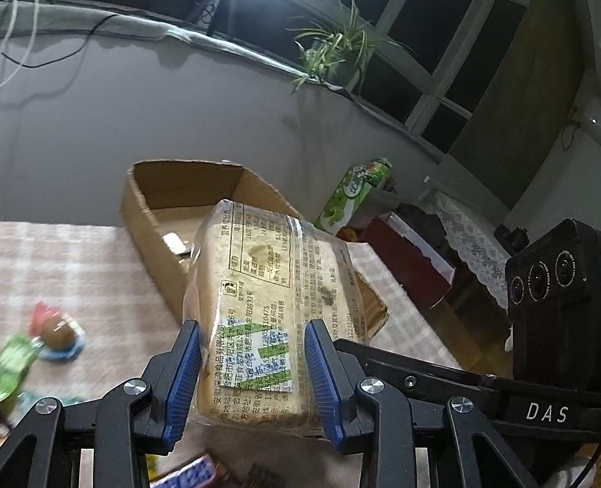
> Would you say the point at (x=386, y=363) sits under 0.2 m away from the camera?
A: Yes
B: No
A
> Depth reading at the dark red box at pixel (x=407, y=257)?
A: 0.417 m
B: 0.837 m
B
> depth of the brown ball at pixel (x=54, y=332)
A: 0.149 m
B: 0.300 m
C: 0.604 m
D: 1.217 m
A
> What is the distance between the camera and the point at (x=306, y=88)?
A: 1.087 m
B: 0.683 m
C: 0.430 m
B
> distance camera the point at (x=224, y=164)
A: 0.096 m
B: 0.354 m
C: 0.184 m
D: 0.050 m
B
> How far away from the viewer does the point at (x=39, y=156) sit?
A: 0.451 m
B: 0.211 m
A
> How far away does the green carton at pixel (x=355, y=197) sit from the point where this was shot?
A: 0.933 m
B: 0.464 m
A
